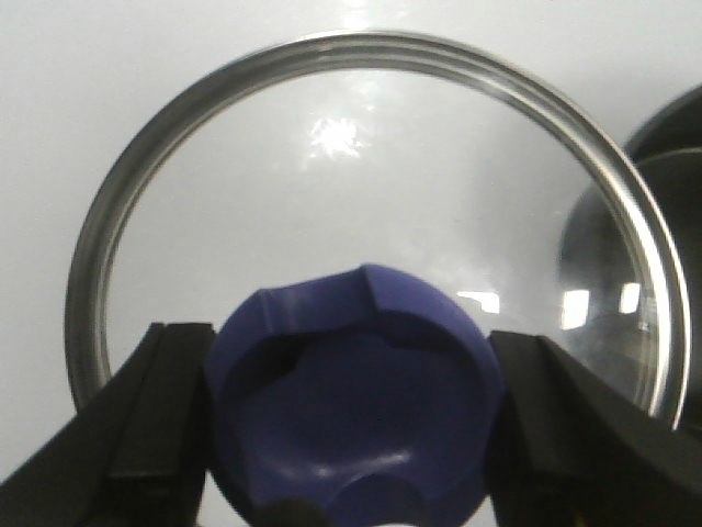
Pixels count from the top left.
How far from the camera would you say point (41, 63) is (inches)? approx. 13.9 inches
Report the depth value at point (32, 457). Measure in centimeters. approx. 7.5 centimeters
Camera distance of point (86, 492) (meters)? approx. 0.071 meters
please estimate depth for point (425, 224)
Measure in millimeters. approx. 310 millimeters
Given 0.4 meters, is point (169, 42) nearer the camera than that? yes
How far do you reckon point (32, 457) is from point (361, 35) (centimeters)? approx. 12.3 centimeters
